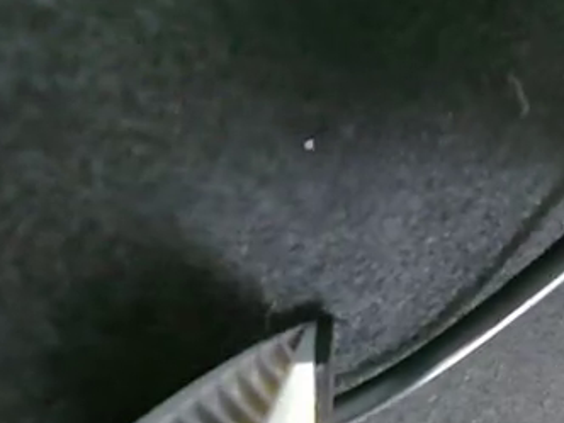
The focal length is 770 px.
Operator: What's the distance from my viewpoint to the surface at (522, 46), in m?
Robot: 0.113 meters
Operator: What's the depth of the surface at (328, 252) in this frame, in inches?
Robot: 5.0 inches
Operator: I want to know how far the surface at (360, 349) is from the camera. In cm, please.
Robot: 14.9 centimeters
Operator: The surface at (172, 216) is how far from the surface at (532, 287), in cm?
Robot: 8.3 centimeters
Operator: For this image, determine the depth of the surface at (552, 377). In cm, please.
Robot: 19.0 centimeters
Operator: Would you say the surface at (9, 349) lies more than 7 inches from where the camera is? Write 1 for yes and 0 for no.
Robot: 0
